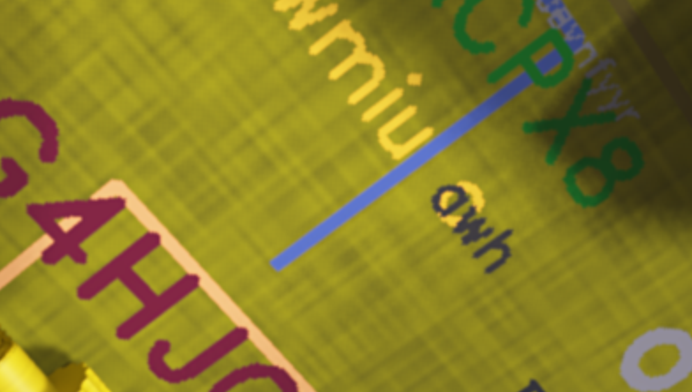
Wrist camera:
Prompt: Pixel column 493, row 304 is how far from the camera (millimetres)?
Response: 148

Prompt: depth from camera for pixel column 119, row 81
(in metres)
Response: 0.131

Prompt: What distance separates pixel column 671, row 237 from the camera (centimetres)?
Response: 14.7

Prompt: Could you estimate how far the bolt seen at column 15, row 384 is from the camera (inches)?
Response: 5.1

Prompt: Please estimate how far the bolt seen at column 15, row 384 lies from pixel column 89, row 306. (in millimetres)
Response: 17

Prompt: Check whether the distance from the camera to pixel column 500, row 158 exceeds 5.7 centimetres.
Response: yes

